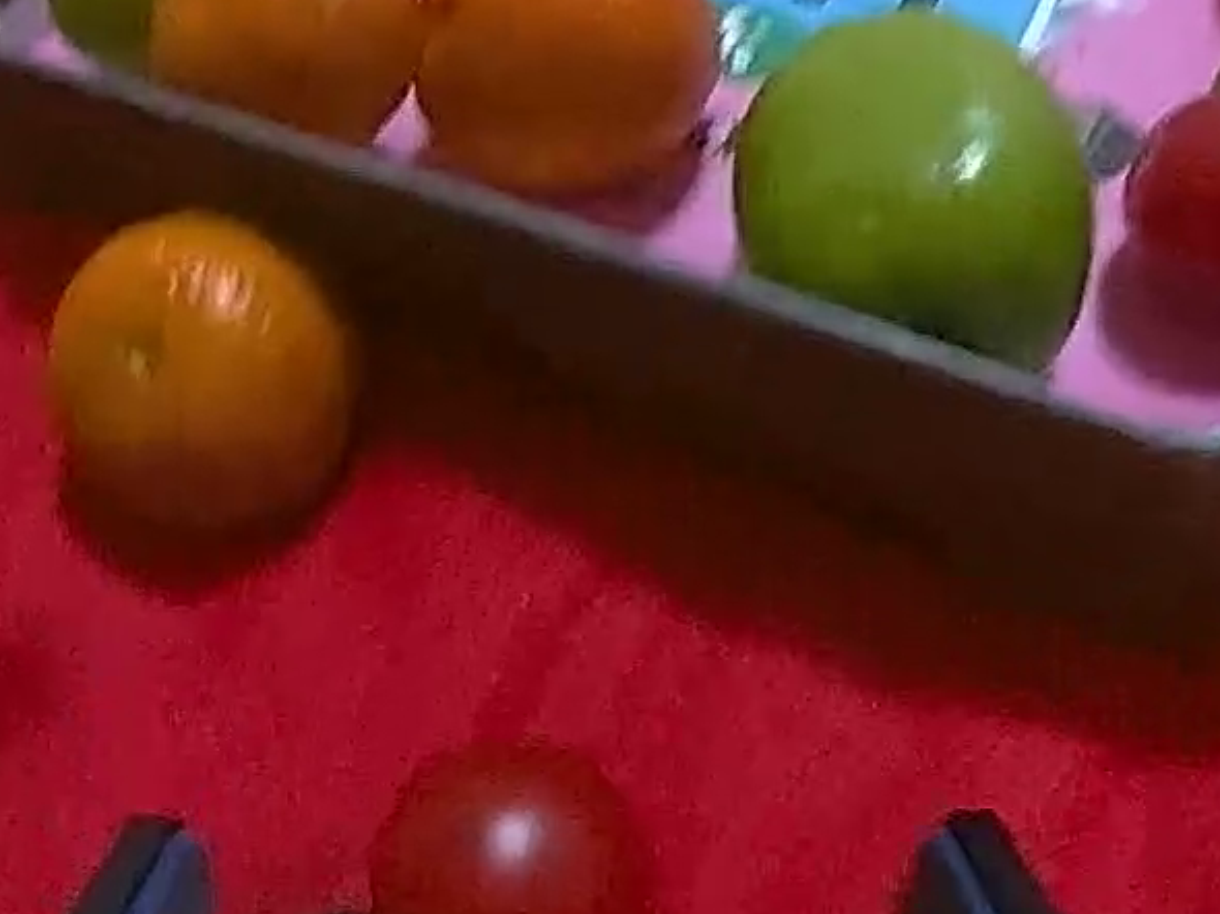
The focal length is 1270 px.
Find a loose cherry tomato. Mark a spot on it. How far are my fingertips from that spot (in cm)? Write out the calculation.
Where the fingertips would meet: at (580, 853), depth ~ 12.9 cm
Loose cherry tomato: at (509, 894), depth ~ 11.6 cm
Ahead = object depth - fingertip depth = 11.6 - 12.9 = -1.3 cm
Right of the fingertips ~ -0.7 cm
Down from the fingertips ~ 0.0 cm
Straight-line distance = sqrt(ahead**2 + right**2 + down**2) = sqrt((-1.3)**2 + (-0.7)**2 + 0.0**2) = 1.5 cm
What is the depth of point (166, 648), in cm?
15.3
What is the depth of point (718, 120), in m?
0.180
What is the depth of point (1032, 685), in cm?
13.5
